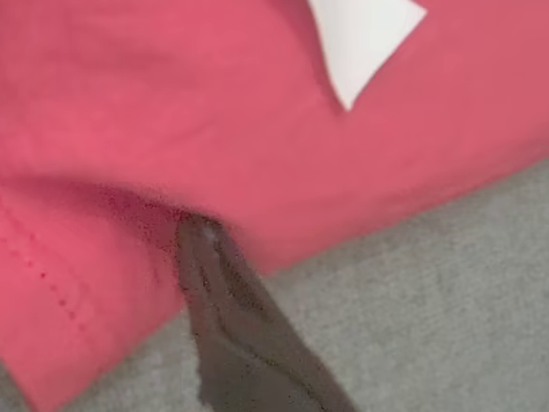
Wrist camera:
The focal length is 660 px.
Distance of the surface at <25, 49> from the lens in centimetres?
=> 9.0
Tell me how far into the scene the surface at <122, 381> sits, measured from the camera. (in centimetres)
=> 10.9
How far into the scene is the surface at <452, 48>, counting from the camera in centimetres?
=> 15.9
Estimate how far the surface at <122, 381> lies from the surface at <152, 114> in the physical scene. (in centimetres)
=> 4.4
